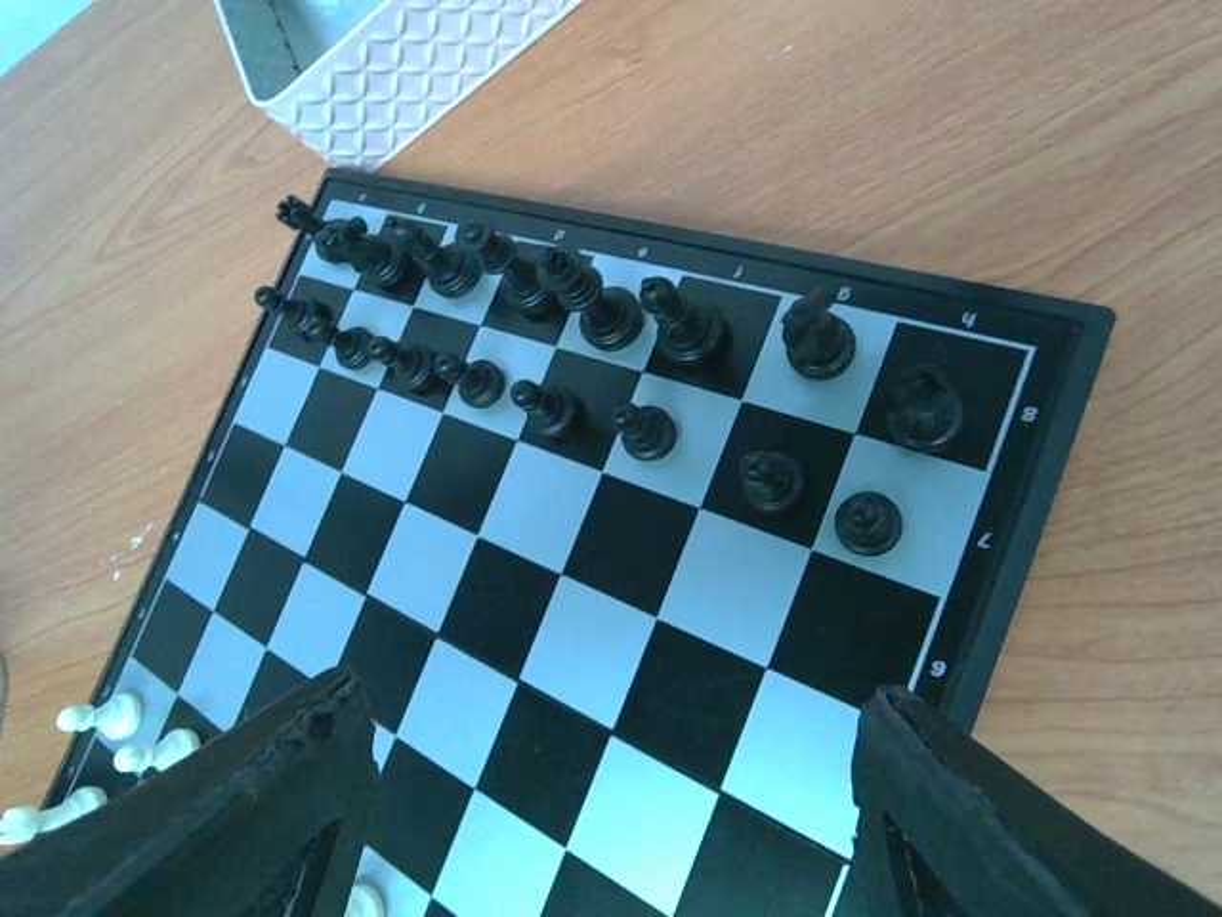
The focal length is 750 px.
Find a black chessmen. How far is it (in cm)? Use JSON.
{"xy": [821, 344], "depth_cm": 18.3}
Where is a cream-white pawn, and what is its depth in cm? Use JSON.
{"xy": [117, 717], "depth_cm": 26.5}
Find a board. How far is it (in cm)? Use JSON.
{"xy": [617, 663], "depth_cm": 20.1}
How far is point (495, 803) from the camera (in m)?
0.20
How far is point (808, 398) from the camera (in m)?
0.20
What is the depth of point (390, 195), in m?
0.28
